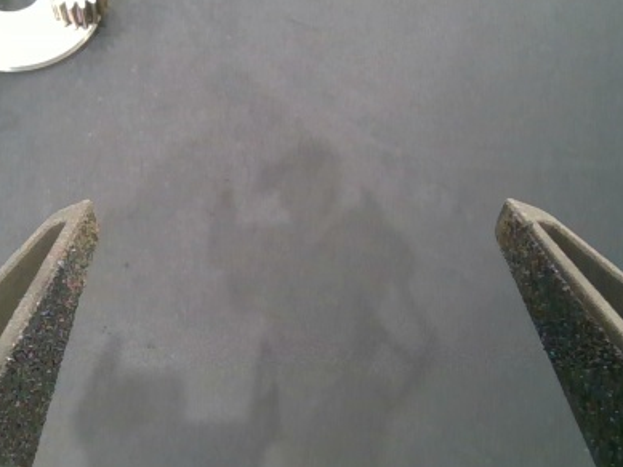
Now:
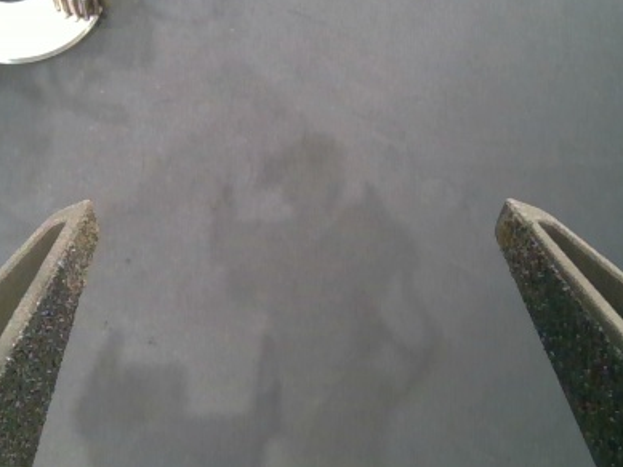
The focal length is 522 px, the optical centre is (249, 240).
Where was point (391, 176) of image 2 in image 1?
[387, 181]
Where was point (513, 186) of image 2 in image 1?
[507, 190]
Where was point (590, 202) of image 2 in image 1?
[583, 205]
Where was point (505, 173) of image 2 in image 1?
[499, 177]
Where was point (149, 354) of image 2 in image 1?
[148, 358]
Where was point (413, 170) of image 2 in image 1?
[409, 174]
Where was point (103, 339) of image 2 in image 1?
[102, 343]
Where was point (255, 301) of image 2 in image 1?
[253, 305]
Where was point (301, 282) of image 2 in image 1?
[298, 285]
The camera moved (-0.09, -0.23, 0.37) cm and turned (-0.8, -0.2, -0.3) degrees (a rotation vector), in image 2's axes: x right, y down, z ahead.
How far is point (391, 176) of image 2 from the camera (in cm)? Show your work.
Same point in image 1: (387, 181)
Lens distortion: small
With the camera's turn undone = (387, 181) rotated by (0.8, 0.2, 0.3) degrees = (390, 174)
Parallax in y = 174 - 176 = -2 px, too small to triangulate
Depth ~ 40.3 cm
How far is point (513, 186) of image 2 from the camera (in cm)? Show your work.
Same point in image 1: (507, 190)
Lens distortion: small
With the camera's turn undone = (507, 190) rotated by (0.8, 0.2, 0.3) degrees = (510, 184)
Parallax in x = 510 - 513 = -3 px, too small to triangulate
Depth ~ 41.9 cm
